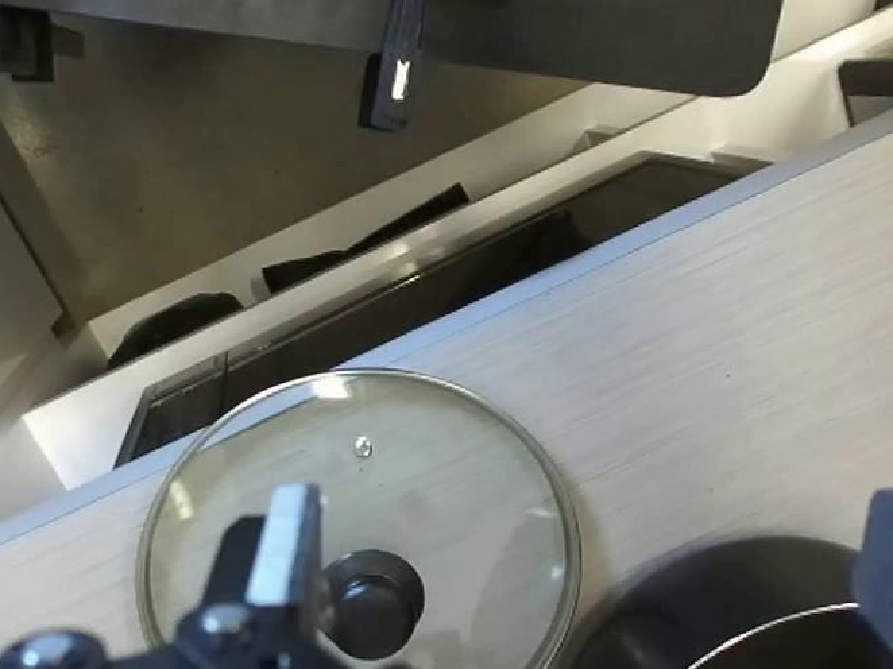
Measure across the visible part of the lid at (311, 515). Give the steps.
True span ≈ 24.0 cm
Edges: (161, 484), (581, 571)
Apparent span = √((581 − 161)² + (571 − 484)²) = 429 px
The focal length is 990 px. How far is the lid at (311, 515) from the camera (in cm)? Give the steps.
Distance = focal length × true span / apparent span = 990 × 24.0 / 429 = 55.4 cm
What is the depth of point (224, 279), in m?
1.358
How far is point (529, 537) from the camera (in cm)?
56.2
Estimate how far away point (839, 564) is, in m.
0.528
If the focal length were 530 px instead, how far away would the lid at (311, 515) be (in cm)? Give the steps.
Distance = focal length × true span / apparent span = 530 × 24.0 / 429 = 29.7 cm
